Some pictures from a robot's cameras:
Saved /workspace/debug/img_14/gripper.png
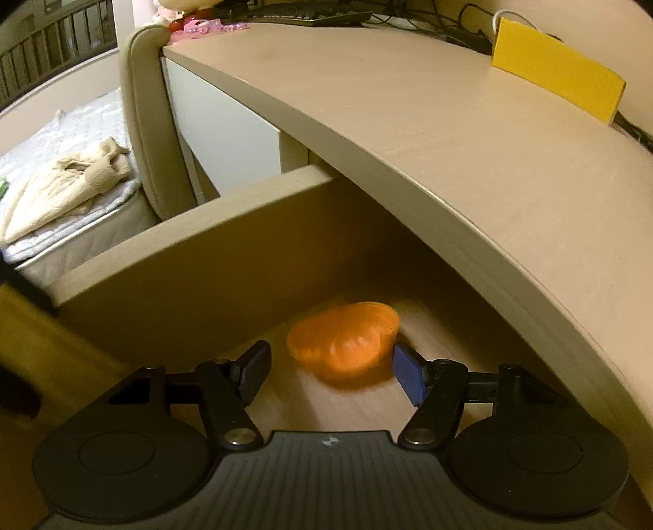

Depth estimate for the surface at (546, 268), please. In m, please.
The picture puts the surface at (546, 268) at a depth of 0.079 m.
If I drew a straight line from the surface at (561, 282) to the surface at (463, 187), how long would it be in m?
The distance of the surface at (561, 282) from the surface at (463, 187) is about 0.050 m.
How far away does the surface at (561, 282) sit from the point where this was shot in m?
The distance from the camera to the surface at (561, 282) comes out to 0.075 m.
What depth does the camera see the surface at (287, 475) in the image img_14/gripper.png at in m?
The picture puts the surface at (287, 475) in the image img_14/gripper.png at a depth of 0.044 m.
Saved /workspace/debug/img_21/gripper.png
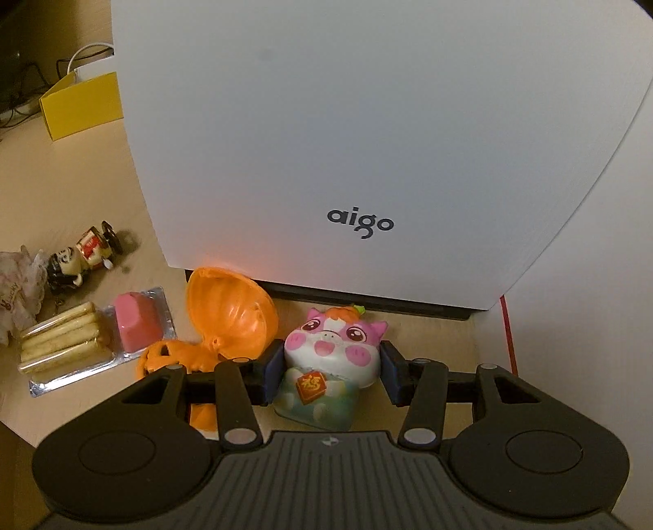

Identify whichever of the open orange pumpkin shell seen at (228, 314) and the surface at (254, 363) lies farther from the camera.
For the open orange pumpkin shell seen at (228, 314) versus the surface at (254, 363), the deeper object is the open orange pumpkin shell seen at (228, 314).
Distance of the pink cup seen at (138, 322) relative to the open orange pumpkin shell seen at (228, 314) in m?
Measured in 3D, the distance from the open orange pumpkin shell seen at (228, 314) to the pink cup seen at (138, 322) is 0.058 m.
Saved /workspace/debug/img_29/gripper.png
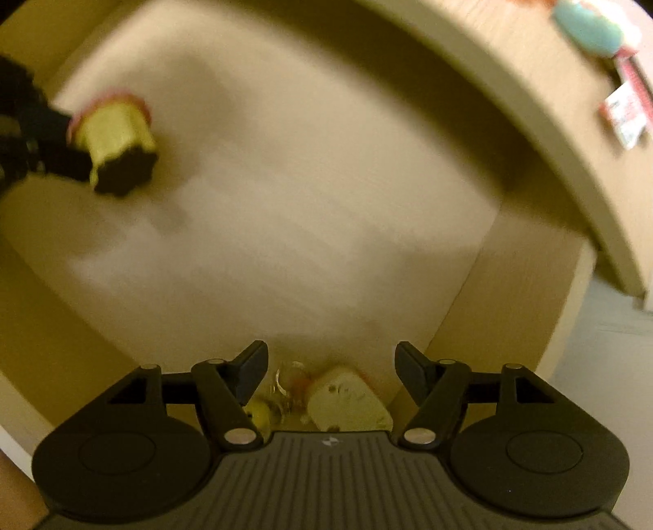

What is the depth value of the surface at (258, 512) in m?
From where the picture was taken, the surface at (258, 512) is about 0.035 m away.
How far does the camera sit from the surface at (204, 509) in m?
The camera sees the surface at (204, 509) at a depth of 0.033 m.
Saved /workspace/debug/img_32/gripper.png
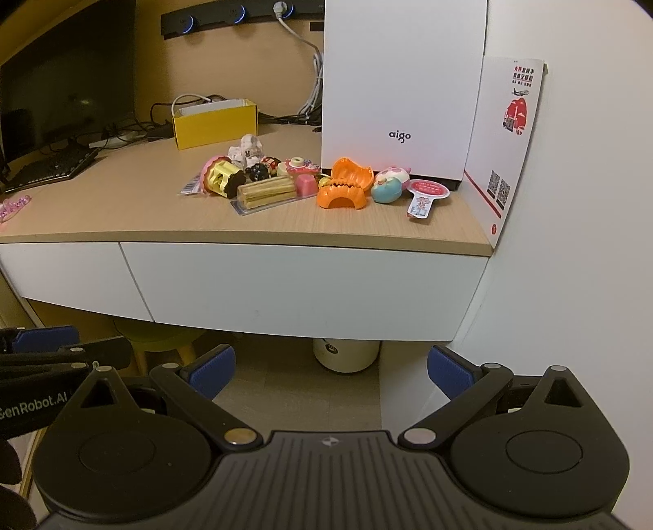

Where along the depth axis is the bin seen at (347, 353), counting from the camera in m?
In this image, the depth of the bin seen at (347, 353) is roughly 0.993 m.
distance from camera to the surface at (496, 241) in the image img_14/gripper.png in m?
The camera sees the surface at (496, 241) in the image img_14/gripper.png at a depth of 0.085 m.
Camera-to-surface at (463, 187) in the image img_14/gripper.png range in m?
The z-distance from the camera to the surface at (463, 187) in the image img_14/gripper.png is 0.102 m.
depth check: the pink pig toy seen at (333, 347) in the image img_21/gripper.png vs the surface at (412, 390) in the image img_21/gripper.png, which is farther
Between the pink pig toy seen at (333, 347) in the image img_21/gripper.png and the surface at (412, 390) in the image img_21/gripper.png, the more distant from the lens is the pink pig toy seen at (333, 347) in the image img_21/gripper.png.
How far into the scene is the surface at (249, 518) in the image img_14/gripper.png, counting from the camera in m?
The picture puts the surface at (249, 518) in the image img_14/gripper.png at a depth of 0.033 m.
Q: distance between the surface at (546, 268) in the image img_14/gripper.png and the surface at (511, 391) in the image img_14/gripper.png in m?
The direct distance between the surface at (546, 268) in the image img_14/gripper.png and the surface at (511, 391) in the image img_14/gripper.png works out to 0.041 m.
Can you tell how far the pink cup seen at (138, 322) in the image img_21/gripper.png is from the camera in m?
The pink cup seen at (138, 322) in the image img_21/gripper.png appears at a camera distance of 0.154 m.
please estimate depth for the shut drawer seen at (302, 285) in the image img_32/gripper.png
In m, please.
The shut drawer seen at (302, 285) in the image img_32/gripper.png lies at roughly 0.369 m from the camera.
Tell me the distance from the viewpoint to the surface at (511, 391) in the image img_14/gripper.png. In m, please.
The distance from the camera to the surface at (511, 391) in the image img_14/gripper.png comes out to 0.067 m.
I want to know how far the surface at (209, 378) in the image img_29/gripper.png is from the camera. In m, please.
The surface at (209, 378) in the image img_29/gripper.png appears at a camera distance of 0.079 m.
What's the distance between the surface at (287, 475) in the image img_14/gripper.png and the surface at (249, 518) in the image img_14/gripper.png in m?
The distance from the surface at (287, 475) in the image img_14/gripper.png to the surface at (249, 518) in the image img_14/gripper.png is 0.012 m.
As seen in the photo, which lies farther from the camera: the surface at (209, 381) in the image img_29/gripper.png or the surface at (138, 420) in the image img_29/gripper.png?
Of the surface at (209, 381) in the image img_29/gripper.png and the surface at (138, 420) in the image img_29/gripper.png, the more remote from the camera is the surface at (209, 381) in the image img_29/gripper.png.
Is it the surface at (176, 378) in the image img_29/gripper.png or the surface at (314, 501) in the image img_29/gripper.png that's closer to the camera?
Looking at the surface at (176, 378) in the image img_29/gripper.png and the surface at (314, 501) in the image img_29/gripper.png, what sits nearer the lens is the surface at (314, 501) in the image img_29/gripper.png.
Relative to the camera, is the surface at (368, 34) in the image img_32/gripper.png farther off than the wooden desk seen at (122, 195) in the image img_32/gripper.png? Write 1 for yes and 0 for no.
0
